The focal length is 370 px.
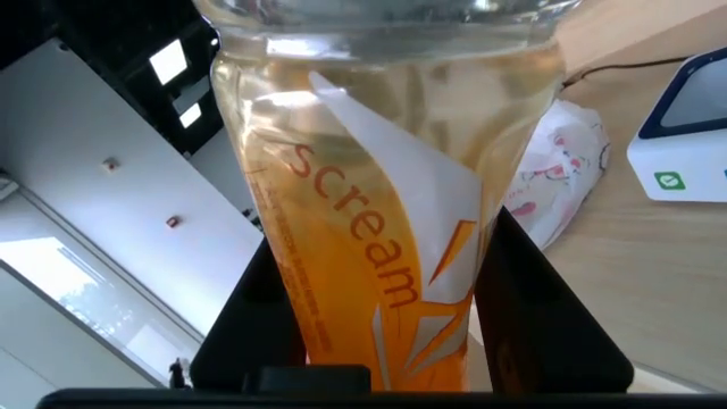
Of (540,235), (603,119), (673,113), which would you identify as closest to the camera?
(673,113)

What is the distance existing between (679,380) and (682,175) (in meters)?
0.150

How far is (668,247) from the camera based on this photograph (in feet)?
0.898

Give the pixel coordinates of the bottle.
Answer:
(386, 216)

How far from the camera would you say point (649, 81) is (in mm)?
458

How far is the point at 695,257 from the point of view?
0.831ft

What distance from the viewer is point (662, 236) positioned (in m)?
0.283

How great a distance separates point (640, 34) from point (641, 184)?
366mm

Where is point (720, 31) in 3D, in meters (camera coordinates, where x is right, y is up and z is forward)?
(0.419, 0.211, 0.428)

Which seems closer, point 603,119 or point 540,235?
point 540,235

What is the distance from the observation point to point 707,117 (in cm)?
25.9

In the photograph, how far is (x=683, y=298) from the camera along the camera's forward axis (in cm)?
24.0

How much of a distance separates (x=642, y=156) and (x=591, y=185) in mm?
81

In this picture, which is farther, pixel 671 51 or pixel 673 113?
pixel 671 51

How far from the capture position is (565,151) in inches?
14.96

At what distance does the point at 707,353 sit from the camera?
0.687 ft

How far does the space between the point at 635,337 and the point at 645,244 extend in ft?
0.280

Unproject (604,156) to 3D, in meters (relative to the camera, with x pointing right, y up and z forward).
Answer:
(0.260, 0.058, 0.393)
